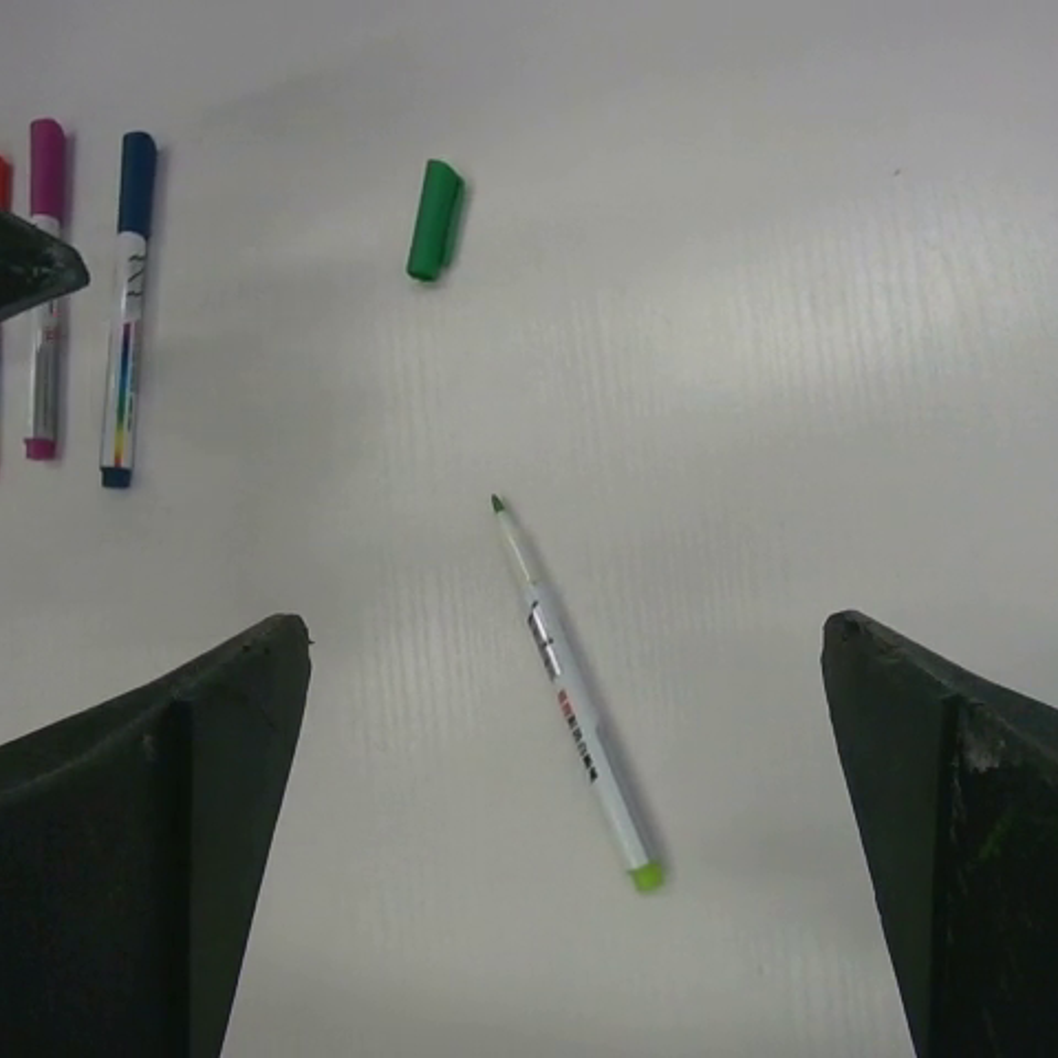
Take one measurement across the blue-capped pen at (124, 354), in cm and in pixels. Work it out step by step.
True span: about 14.2 cm
Endpoints: (115, 488), (140, 132)
Span in pixels = sqrt((140 - 115)^2 + (488 - 132)^2) = 357 px
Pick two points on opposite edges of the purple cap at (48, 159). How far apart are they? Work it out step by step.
True span: about 4.0 cm
Endpoints: (48, 120), (48, 214)
Span in pixels = 214 - 120 = 94 px
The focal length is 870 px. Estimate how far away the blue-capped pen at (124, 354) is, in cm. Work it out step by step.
Depth = focal length * true span / span in pixels = 870 * 14.2 / 357 = 34.6 cm
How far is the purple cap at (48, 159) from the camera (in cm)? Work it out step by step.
Depth = focal length * true span / span in pixels = 870 * 4.0 / 94 = 37.0 cm
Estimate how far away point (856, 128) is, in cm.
28.4
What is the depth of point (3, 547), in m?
0.340
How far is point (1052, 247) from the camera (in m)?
0.266
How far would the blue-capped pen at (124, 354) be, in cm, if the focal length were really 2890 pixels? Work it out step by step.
Depth = focal length * true span / span in pixels = 2890 * 14.2 / 357 = 115.0 cm
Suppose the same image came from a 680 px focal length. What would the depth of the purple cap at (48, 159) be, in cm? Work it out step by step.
Depth = focal length * true span / span in pixels = 680 * 4.0 / 94 = 28.9 cm
